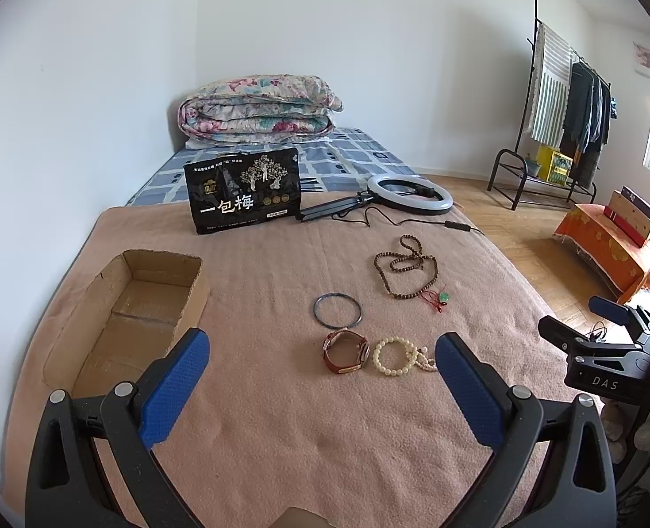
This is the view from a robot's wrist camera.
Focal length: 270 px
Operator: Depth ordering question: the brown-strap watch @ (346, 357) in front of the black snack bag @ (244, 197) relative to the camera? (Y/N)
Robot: Y
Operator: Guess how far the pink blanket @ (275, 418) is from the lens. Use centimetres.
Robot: 26.0 centimetres
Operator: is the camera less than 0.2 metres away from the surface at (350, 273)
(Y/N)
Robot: N
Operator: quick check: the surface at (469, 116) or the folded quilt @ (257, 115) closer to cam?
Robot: The folded quilt @ (257, 115)
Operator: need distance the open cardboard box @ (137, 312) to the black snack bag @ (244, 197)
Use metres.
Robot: 0.308 metres
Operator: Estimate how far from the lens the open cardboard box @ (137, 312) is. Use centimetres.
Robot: 33.6 centimetres
